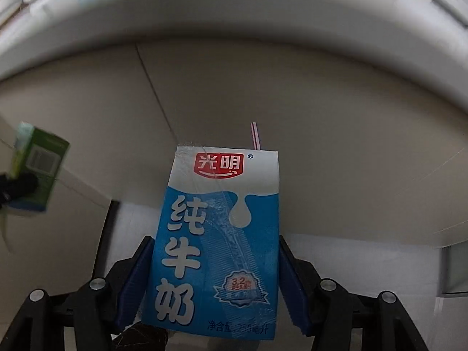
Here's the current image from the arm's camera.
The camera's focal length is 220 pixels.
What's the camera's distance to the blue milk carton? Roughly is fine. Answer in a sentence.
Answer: The blue milk carton has a depth from the camera of 4 inches.
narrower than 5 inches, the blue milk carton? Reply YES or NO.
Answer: YES.
